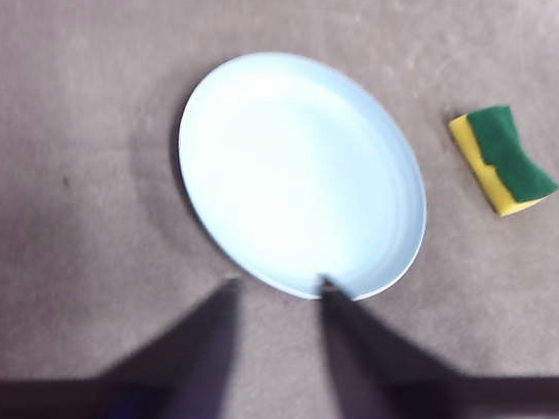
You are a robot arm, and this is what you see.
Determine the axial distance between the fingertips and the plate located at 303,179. Roughly 22.6 cm.
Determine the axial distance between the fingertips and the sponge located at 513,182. Roughly 28.5 cm.
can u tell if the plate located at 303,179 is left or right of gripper Easy: right.
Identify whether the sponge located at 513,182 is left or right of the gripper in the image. I'm going with right.
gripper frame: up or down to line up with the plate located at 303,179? In the end effector's frame, the vertical direction toward the plate located at 303,179 is down.
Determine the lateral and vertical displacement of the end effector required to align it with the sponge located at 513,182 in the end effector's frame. Go 21.2 cm to the right and 6.4 cm down.
